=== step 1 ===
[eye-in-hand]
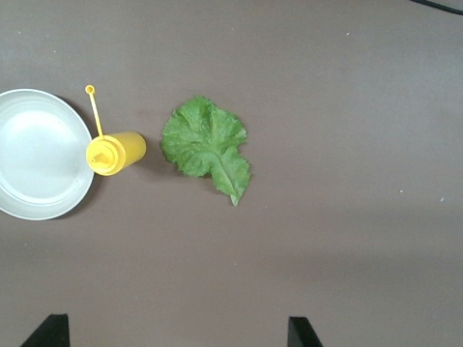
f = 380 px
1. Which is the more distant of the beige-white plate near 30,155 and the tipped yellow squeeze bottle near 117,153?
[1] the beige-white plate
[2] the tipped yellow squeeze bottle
1
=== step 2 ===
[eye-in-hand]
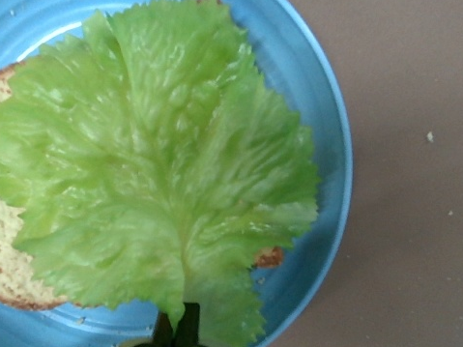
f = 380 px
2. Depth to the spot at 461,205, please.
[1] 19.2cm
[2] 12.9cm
1
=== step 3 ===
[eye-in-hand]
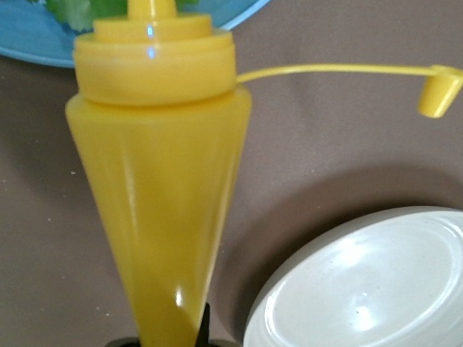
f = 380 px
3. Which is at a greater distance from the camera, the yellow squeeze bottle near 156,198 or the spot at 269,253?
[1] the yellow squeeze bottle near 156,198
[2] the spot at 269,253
2
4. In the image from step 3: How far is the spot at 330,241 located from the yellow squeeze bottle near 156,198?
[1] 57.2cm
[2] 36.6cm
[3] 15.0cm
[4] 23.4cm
3
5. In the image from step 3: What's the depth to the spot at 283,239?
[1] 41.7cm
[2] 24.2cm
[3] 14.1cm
2
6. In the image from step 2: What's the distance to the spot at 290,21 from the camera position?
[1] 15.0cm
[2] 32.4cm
1
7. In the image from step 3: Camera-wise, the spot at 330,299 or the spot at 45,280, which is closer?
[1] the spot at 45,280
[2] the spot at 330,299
1
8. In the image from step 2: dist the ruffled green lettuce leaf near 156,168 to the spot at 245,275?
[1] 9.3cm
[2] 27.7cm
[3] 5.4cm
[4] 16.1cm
3
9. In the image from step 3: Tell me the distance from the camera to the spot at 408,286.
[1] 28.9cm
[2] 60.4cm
1
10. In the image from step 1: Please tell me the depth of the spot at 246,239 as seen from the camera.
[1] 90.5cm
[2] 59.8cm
2
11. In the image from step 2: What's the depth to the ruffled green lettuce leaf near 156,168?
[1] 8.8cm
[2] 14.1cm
2
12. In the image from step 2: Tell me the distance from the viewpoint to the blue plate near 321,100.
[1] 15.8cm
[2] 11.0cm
1
